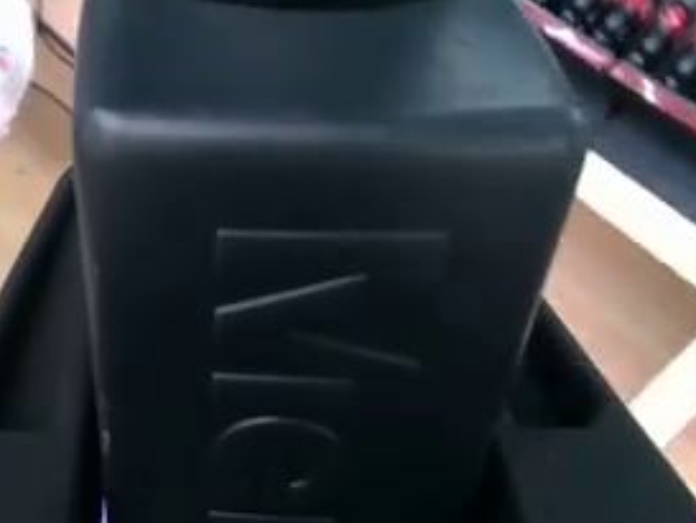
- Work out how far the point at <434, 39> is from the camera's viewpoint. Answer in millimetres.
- 66 millimetres
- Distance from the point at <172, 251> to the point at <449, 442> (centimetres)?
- 3.2 centimetres
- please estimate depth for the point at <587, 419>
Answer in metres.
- 0.092 metres
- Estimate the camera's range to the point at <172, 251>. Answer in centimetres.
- 6.2 centimetres
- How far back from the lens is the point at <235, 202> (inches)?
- 2.4 inches
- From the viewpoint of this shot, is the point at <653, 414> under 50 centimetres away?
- yes
